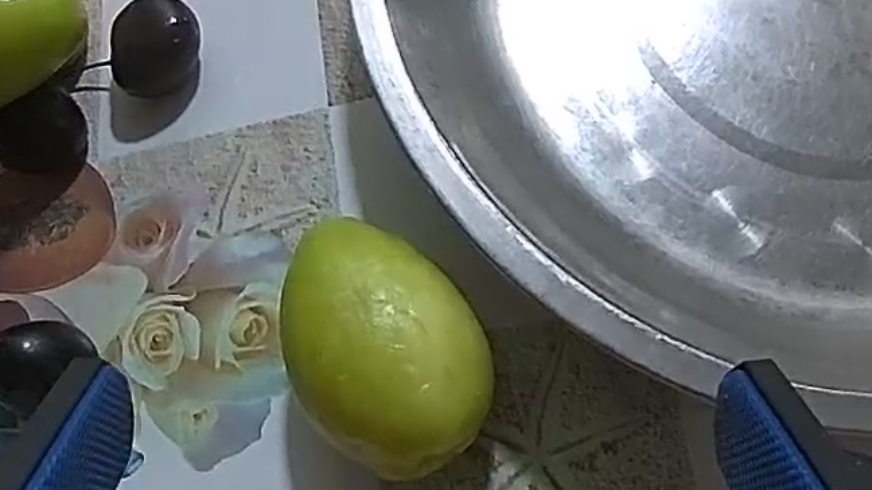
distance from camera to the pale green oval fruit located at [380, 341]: 0.147 m
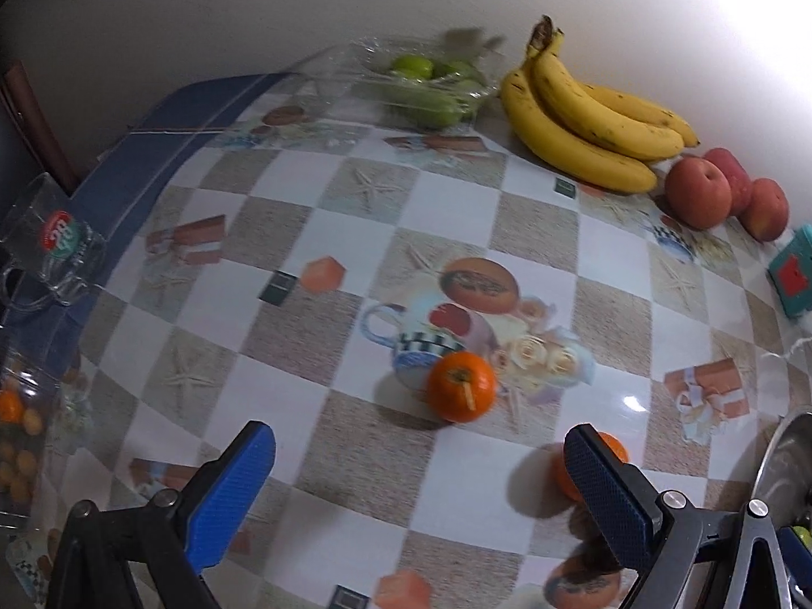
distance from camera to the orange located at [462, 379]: 0.165 m
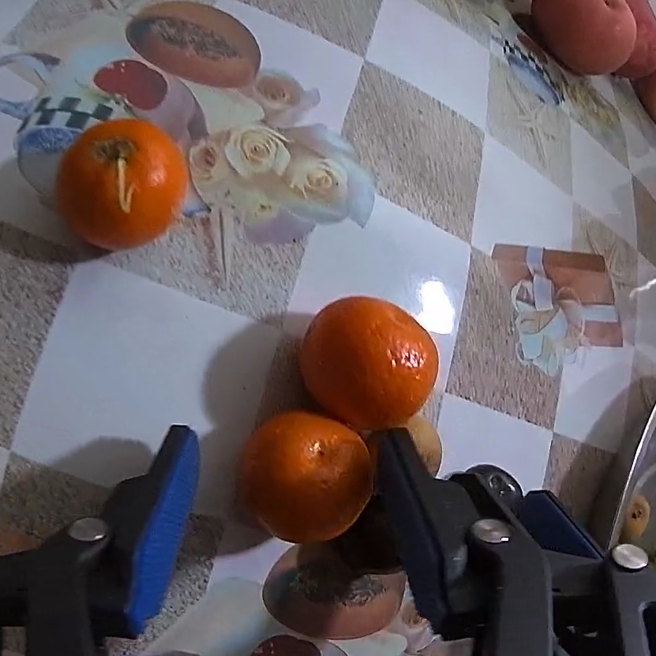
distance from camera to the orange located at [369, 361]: 0.124 m
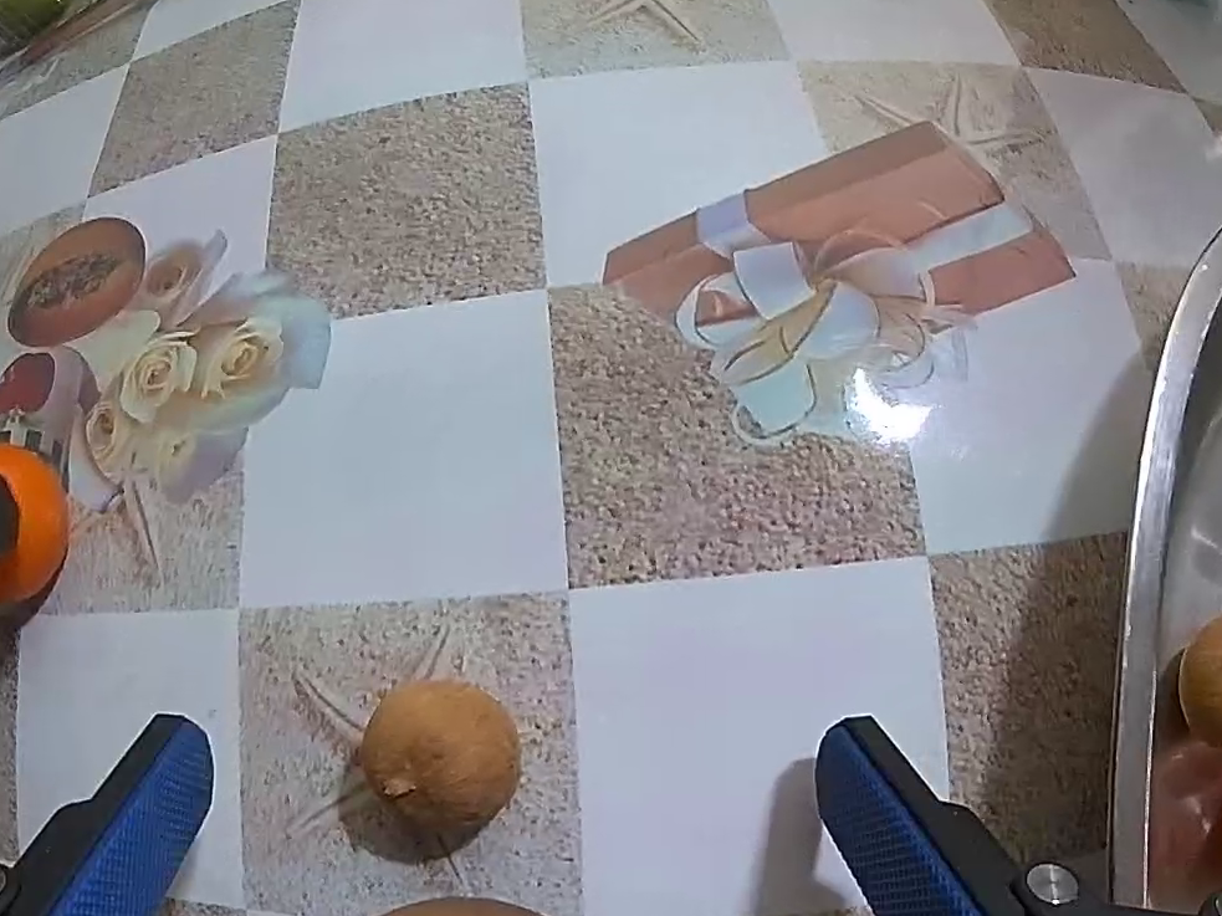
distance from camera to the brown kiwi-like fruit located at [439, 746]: 0.111 m
